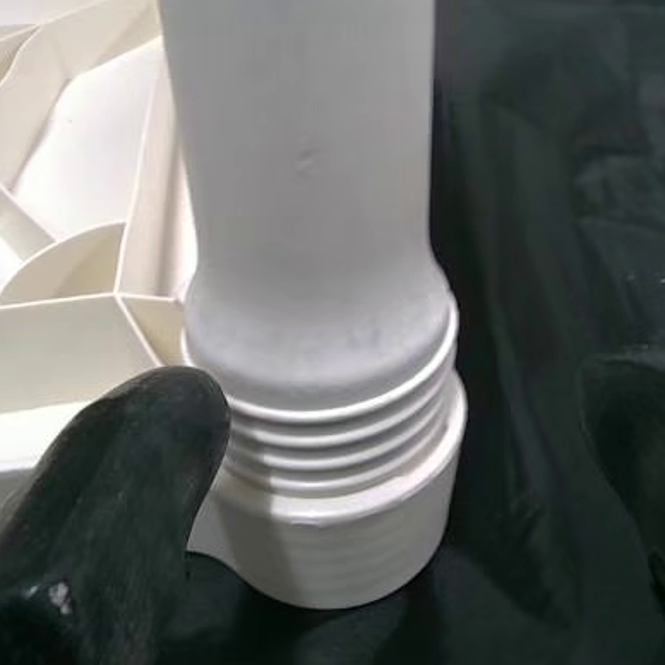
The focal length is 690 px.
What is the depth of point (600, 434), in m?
0.09
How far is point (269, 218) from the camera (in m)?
0.10
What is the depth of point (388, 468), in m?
0.12
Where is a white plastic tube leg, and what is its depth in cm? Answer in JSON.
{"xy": [299, 16], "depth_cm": 7.9}
